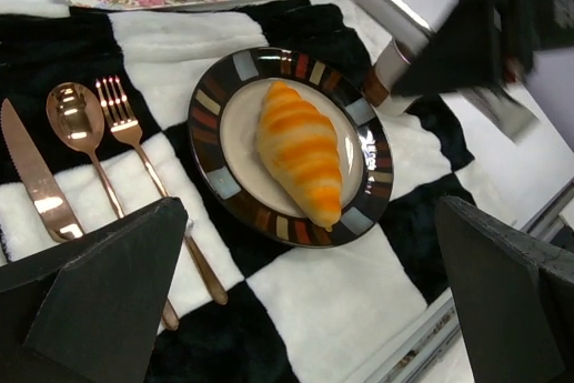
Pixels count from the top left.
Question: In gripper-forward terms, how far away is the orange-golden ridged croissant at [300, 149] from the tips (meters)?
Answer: 0.169 meters

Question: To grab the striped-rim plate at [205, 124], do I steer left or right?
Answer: Left

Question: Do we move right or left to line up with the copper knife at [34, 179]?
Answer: Left

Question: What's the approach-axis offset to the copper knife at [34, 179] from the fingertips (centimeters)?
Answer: 10.1 centimeters

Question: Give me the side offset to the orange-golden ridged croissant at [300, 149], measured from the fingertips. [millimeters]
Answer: Left by 16 millimeters

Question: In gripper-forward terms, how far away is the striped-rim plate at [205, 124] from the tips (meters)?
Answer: 0.185 meters

